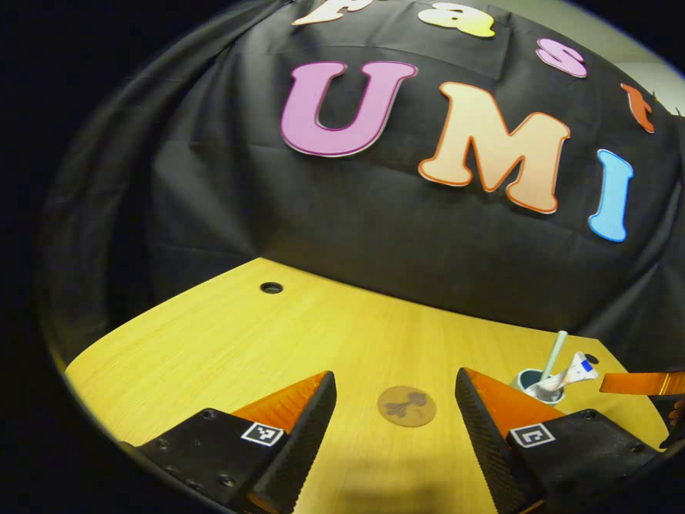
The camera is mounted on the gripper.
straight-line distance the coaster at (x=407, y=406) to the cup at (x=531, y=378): 17 centimeters
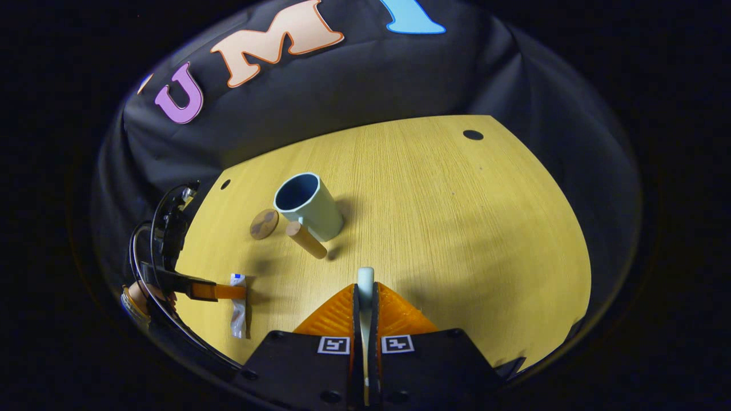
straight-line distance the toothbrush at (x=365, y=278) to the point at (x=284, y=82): 59 centimeters
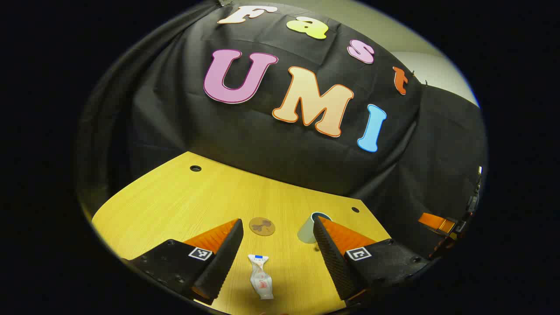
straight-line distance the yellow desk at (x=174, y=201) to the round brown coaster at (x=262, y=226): 28 centimeters
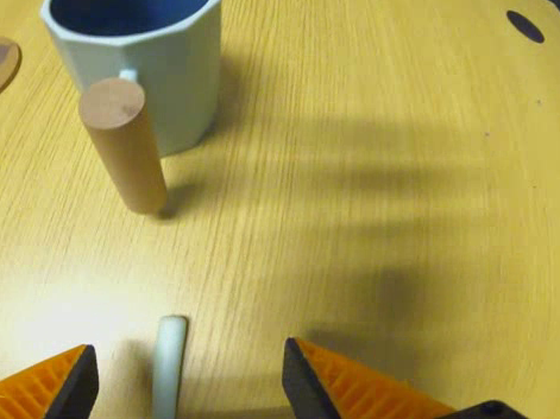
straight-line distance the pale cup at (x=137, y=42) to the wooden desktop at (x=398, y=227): 16 centimeters
